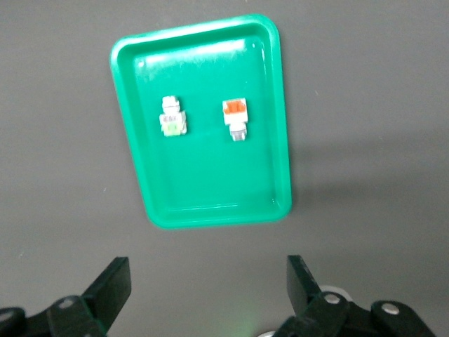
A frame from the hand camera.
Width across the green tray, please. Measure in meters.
0.263

